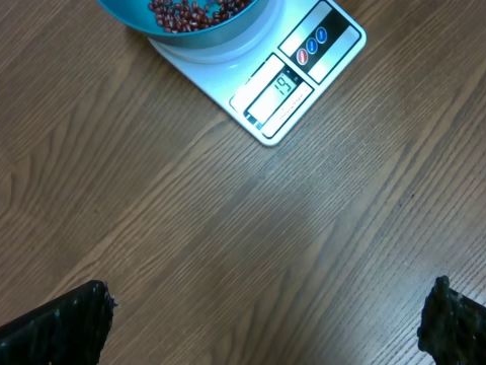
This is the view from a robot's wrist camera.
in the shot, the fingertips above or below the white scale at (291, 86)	below
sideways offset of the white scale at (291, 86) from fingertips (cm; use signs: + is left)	-2
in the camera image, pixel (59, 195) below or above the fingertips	above
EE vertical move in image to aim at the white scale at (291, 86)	up
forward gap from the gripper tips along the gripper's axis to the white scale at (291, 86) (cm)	26
